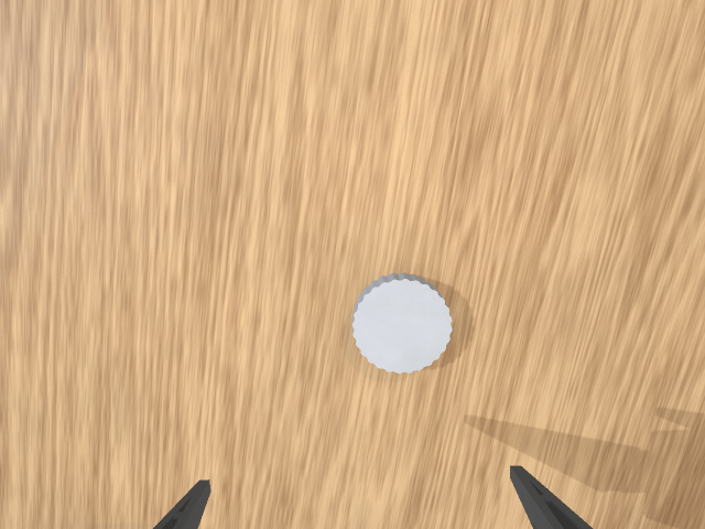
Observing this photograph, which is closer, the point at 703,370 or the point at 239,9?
the point at 239,9

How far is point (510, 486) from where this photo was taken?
0.268 metres

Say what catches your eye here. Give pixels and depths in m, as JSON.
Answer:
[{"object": "cap", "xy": [401, 323], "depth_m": 0.234}]

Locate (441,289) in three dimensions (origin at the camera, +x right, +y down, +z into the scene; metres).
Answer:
(0.048, 0.013, 0.244)

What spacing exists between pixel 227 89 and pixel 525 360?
0.697 ft

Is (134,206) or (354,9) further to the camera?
(134,206)

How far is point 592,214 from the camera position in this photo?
0.234 metres

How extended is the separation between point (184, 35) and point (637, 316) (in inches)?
10.78

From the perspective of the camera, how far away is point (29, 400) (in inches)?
10.38

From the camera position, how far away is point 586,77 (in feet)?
0.724

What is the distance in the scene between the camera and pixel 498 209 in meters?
0.235

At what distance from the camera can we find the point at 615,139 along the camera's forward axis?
22.6 centimetres

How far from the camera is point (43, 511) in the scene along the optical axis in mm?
279

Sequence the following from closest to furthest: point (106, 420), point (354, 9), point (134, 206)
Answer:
point (354, 9)
point (134, 206)
point (106, 420)

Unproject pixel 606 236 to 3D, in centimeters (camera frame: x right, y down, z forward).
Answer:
(13.2, -1.5, 23.7)

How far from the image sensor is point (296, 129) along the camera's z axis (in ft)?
0.751

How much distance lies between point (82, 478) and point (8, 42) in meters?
0.243

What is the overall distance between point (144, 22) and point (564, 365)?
11.00 inches
